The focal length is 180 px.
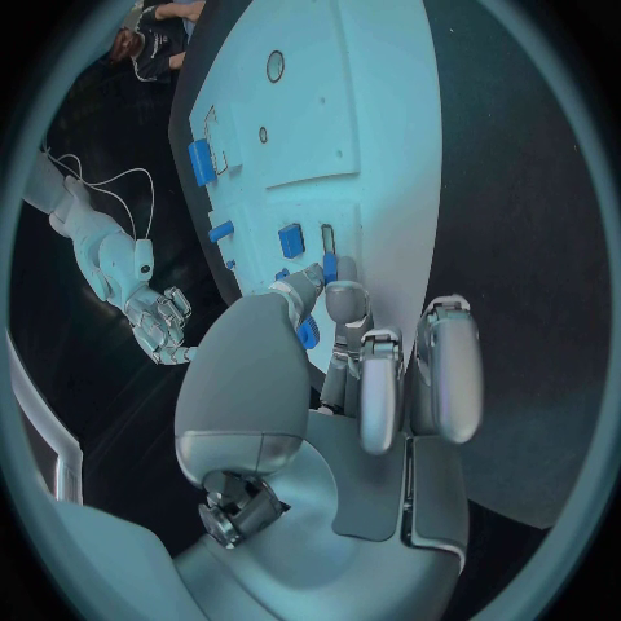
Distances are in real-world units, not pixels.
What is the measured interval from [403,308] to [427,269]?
0.115 ft

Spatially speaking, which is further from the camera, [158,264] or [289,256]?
[158,264]

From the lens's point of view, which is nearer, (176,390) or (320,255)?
(320,255)

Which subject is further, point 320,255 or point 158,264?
point 158,264

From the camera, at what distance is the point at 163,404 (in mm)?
598

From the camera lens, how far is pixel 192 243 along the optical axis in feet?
3.060

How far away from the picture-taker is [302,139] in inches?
4.19

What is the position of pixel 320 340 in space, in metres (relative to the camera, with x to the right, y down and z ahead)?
(0.009, 0.034, 0.245)

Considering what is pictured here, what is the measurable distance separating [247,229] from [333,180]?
16.5cm

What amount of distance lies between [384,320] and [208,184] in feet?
1.152

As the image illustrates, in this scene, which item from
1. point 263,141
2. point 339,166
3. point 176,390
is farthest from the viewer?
point 176,390

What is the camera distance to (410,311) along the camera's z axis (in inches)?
4.97

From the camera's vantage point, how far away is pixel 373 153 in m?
0.088

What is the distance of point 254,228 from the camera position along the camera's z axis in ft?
0.742

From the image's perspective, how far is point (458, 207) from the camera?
72 mm

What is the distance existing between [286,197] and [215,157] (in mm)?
128

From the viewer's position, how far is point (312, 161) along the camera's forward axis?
11.1cm

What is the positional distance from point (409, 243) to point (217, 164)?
0.758 ft

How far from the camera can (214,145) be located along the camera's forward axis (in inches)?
6.58

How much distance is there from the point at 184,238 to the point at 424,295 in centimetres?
123.1

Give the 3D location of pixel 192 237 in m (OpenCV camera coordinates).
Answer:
(-0.763, -0.369, 0.914)

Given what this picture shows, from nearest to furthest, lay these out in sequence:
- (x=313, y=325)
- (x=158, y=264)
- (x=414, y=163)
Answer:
(x=414, y=163) → (x=313, y=325) → (x=158, y=264)

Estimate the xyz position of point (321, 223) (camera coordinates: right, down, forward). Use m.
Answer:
(0.006, -0.057, 0.136)
